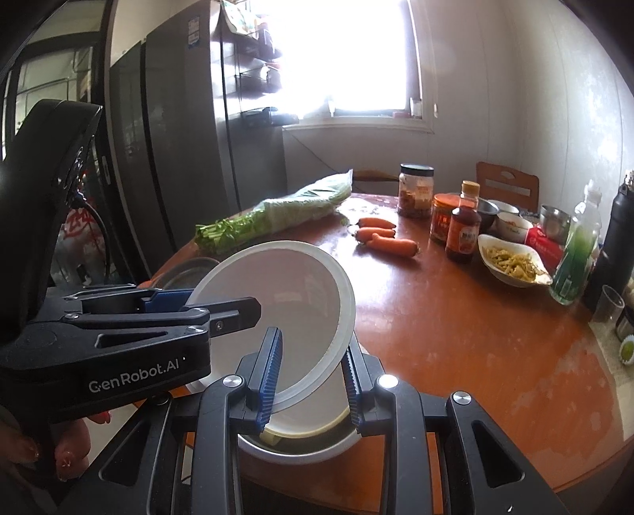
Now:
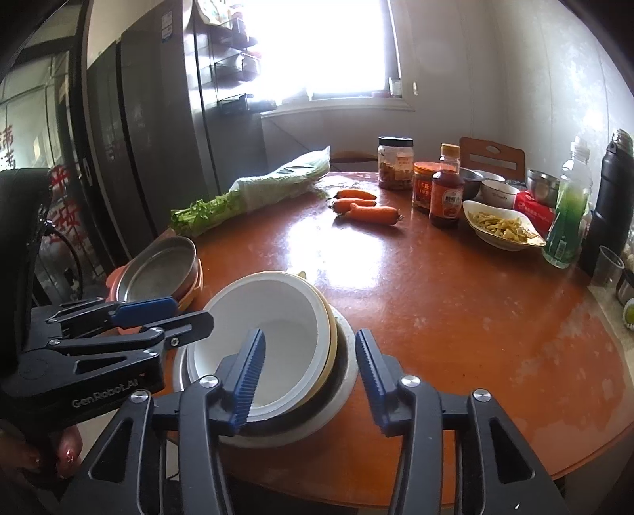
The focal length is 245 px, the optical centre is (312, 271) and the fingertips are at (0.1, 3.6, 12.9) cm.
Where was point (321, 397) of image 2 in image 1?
[339, 429]
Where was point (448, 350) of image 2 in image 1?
[454, 383]
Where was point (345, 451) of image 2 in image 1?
[357, 470]
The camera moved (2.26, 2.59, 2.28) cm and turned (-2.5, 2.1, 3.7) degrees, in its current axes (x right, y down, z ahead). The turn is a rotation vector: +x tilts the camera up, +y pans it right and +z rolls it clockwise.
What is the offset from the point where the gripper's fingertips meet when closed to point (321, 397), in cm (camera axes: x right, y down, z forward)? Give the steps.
In image 1: (339, 429)
Lens distortion: too large to triangulate
Depth ≈ 14.3 cm
Right of the camera ≈ 0.5 cm
Down from the camera ≈ 8.1 cm
Offset = (right, down, depth) - fingertips = (0.5, 8.1, 14.3) - (0.1, 3.6, 12.9) = (0.4, 4.5, 1.4) cm
Between the fingers? no
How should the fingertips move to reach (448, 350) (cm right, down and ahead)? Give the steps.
In image 1: (454, 383)
Lens distortion: too large to triangulate
Depth ≈ 20.1 cm
Right of the camera ≈ 13.0 cm
Down from the camera ≈ 7.6 cm
Offset = (right, down, depth) - fingertips = (13.0, 7.6, 20.1) - (0.1, 3.6, 12.9) = (12.9, 4.0, 7.2) cm
Between the fingers? no
